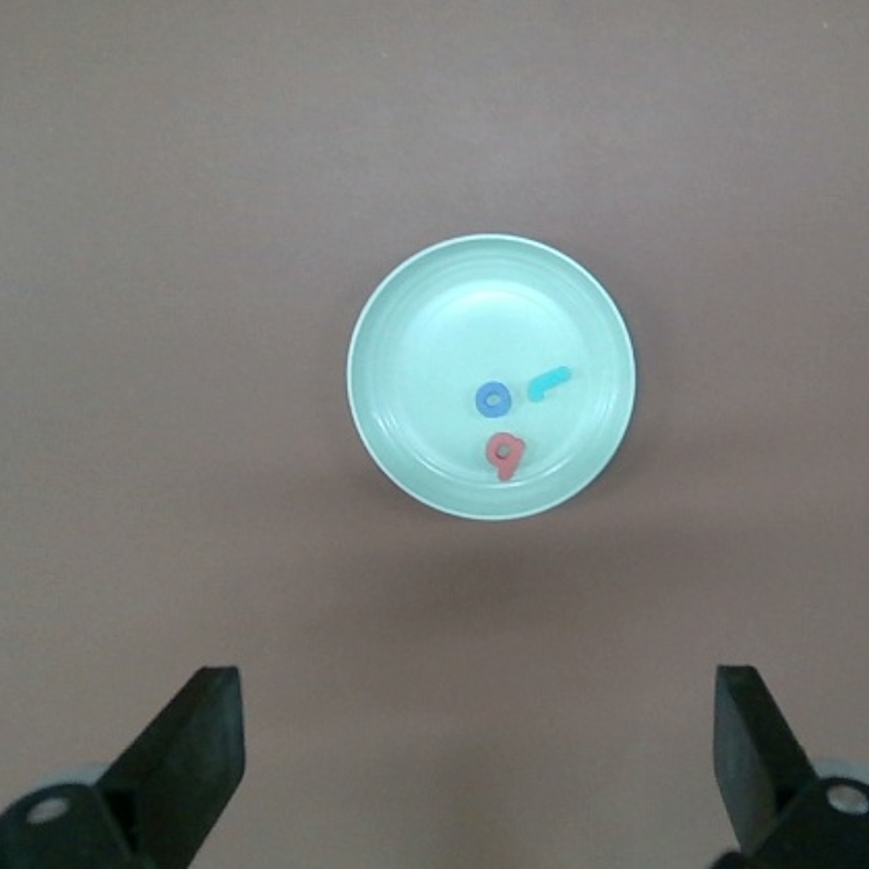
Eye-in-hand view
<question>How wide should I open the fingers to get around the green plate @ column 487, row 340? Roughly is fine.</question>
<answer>Approx. 8 inches.</answer>
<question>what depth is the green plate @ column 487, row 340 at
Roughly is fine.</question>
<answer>Approx. 22 inches.</answer>
